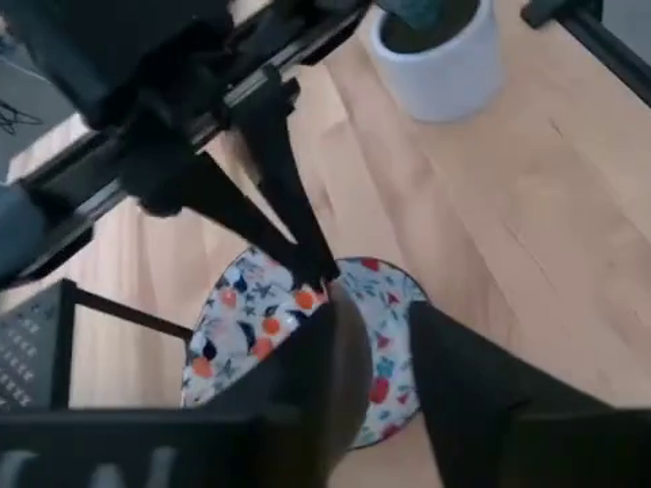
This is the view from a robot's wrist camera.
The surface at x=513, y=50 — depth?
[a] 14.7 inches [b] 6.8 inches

a

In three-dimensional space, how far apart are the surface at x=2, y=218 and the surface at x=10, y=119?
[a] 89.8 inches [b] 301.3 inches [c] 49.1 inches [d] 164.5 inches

a

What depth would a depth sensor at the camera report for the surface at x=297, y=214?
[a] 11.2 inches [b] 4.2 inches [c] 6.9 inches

c

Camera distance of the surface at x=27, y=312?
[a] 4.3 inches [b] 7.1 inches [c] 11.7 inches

c

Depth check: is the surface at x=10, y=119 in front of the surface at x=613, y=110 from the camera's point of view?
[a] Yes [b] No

b

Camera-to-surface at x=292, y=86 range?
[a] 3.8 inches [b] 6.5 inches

b

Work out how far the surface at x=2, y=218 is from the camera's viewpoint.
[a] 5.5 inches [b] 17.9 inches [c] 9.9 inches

a

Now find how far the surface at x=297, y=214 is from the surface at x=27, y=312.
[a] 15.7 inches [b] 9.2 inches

b

